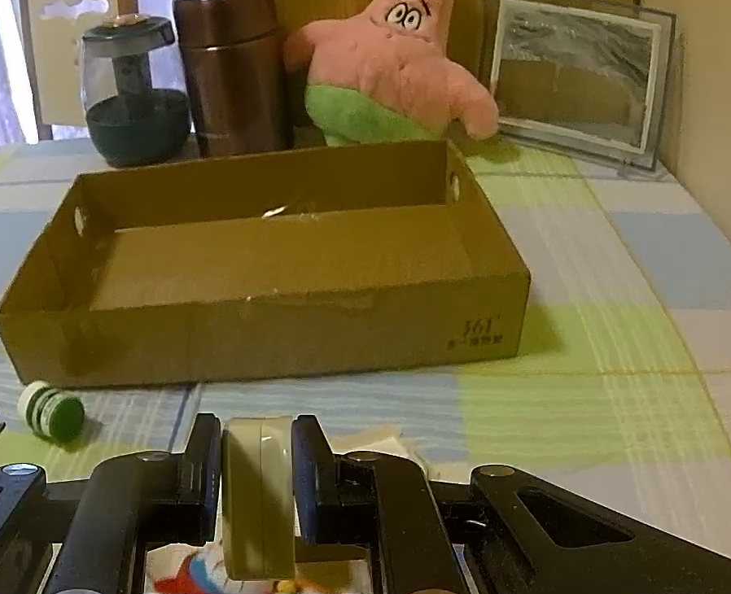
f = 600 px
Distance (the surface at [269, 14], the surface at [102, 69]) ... 19.3 cm
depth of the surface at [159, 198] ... 51.6 cm
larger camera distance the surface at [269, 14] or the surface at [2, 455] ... the surface at [269, 14]
